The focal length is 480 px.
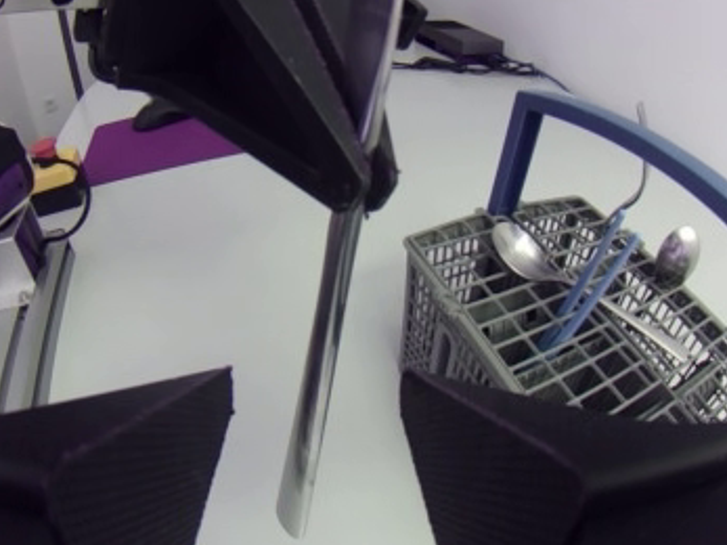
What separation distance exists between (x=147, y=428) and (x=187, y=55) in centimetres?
9.6

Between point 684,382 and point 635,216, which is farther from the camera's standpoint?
point 635,216

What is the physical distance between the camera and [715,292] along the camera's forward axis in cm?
41.7

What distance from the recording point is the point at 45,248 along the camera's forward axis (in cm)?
39.4

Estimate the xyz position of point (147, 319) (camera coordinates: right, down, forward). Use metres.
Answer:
(-0.191, 0.043, 0.392)

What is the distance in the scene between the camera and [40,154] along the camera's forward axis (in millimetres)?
490

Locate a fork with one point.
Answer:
(642,187)

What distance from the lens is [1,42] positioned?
1.81m

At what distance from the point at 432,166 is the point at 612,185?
0.25 metres

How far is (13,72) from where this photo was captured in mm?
1997

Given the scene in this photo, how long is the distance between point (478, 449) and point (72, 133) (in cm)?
91.6

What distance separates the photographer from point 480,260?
271 millimetres

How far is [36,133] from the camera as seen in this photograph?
2.35 meters

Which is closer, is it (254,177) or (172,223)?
(172,223)

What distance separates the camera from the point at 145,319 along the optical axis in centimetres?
39.2

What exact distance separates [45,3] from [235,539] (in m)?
0.28

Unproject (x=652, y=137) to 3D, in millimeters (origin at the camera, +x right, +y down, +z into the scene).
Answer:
(128, -57, 176)

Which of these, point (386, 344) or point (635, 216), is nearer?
point (386, 344)
